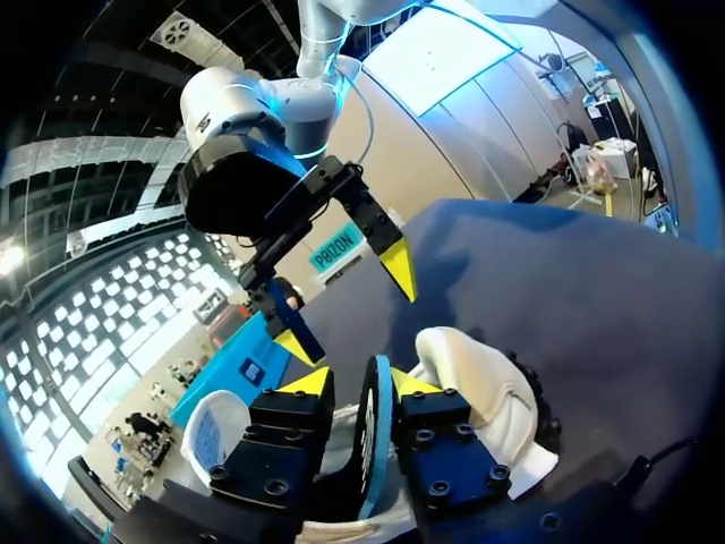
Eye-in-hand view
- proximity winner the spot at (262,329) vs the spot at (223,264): spot at (262,329)
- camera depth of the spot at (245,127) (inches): 6
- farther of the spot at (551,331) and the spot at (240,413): spot at (551,331)
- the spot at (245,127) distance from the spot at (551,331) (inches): 13
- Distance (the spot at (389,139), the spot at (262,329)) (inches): 71
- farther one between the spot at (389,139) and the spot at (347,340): spot at (389,139)
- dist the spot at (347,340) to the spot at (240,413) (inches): 13
